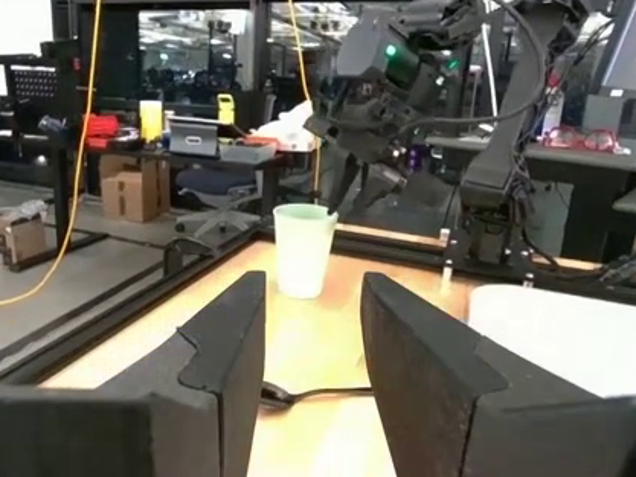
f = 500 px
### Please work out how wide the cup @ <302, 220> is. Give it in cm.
6.7 centimetres.

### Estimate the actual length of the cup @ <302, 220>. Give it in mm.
124 millimetres.

